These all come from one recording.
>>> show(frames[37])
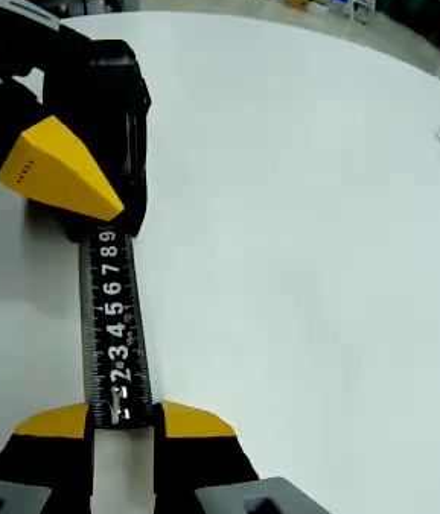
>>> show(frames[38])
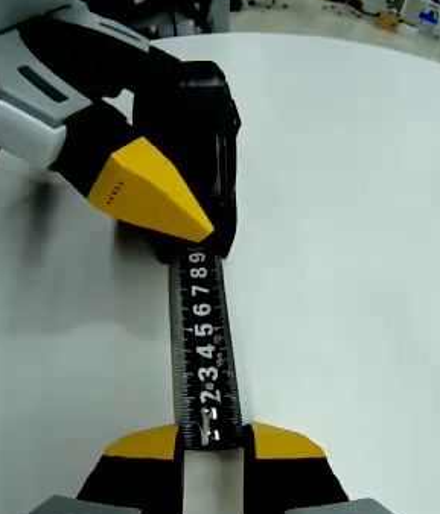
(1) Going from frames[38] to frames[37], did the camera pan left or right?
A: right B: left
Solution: A
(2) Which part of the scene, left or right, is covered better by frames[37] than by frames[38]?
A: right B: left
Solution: A
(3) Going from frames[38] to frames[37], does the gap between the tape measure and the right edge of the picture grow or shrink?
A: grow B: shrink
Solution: A
